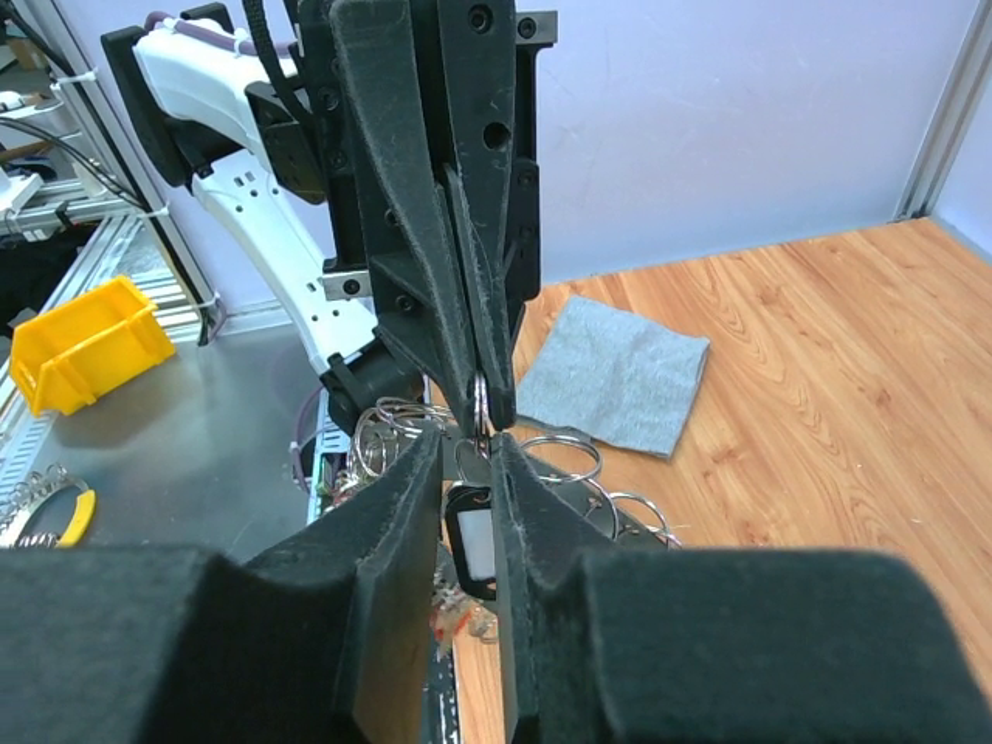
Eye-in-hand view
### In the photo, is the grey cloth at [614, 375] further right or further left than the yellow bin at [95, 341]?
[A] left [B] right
B

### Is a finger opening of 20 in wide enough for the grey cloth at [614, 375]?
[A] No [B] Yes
B

